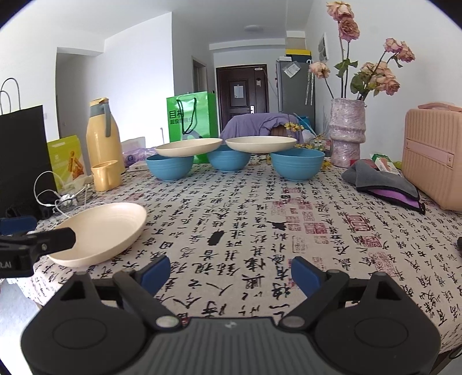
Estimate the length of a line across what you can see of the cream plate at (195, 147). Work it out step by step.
True size ~ 16.9 cm
Edge pixels: (158, 153), (222, 142)
Size in the image = sqrt((222 - 158)**2 + (153 - 142)**2) = 65 px
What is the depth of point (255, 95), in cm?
438.2
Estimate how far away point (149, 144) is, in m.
2.964
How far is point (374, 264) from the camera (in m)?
0.218
